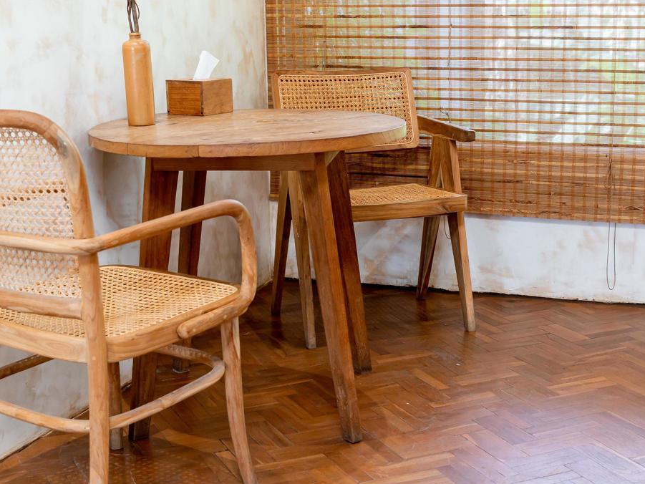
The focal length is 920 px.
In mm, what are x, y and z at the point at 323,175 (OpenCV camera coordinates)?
(2, -175, 2412)

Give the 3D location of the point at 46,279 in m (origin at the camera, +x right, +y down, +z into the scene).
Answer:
(-0.57, 0.08, 1.92)

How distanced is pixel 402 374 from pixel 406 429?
1.36ft

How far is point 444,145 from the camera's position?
3.53 metres

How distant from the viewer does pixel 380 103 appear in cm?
346

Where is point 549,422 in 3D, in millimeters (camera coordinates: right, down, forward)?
(651, 518, 2637)

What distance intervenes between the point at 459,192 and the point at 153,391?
4.52 feet

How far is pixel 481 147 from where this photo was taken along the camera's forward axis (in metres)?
3.78

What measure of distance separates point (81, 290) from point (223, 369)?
474 mm

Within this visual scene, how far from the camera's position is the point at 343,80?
3.45 metres

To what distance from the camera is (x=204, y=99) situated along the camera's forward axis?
2865mm

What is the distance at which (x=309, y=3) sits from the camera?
388 cm

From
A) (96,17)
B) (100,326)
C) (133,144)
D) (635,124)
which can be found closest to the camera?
(100,326)

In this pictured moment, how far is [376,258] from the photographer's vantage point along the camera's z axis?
4.03 meters

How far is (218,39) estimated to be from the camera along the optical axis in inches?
140

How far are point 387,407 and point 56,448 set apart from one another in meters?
0.95

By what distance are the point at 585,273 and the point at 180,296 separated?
2.11m

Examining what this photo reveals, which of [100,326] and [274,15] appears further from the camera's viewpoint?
[274,15]

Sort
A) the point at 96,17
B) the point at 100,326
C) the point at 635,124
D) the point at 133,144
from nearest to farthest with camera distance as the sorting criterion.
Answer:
the point at 100,326 → the point at 133,144 → the point at 96,17 → the point at 635,124

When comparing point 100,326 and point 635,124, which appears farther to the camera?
point 635,124

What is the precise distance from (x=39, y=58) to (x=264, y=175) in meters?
1.62

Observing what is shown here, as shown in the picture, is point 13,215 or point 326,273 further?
point 326,273

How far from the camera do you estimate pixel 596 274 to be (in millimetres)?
3725
